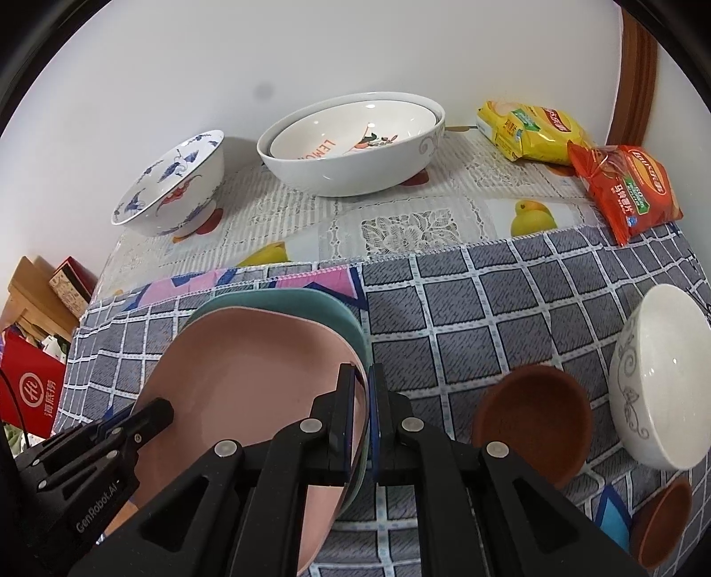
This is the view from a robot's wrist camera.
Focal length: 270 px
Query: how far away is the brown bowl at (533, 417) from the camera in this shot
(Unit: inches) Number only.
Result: 4.7
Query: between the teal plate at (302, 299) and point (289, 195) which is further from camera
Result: point (289, 195)
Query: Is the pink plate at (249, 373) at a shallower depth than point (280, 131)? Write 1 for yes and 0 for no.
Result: 1
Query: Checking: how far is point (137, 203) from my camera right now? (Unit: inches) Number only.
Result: 10.6
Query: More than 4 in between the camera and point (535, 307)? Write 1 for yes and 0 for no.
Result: 1
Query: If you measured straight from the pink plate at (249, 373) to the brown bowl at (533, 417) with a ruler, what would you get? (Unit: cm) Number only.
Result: 17.1
